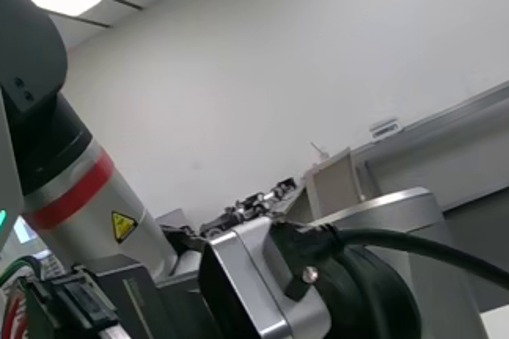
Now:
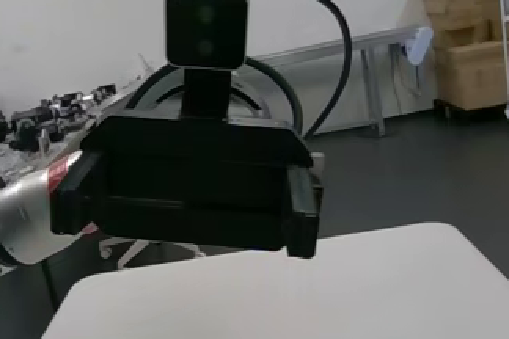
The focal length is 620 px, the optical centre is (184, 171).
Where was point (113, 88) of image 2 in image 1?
[292, 182]
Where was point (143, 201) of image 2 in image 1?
hidden
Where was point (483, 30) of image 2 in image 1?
out of view
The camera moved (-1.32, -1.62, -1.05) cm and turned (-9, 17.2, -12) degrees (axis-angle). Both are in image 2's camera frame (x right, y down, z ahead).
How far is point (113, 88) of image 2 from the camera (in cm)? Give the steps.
Match in image 1: (292, 182)
Lens distortion: small
Corrected for the turn = (292, 182) rotated by (9, -17.2, 12) degrees = (111, 87)
Shift in x = 111 - 113 = -2 px, too small to triangulate
Depth by eye ≈ 529.5 cm
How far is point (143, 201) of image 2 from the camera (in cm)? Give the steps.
Match in image 1: hidden, so can't triangulate
Depth by eye ≈ 32.4 cm
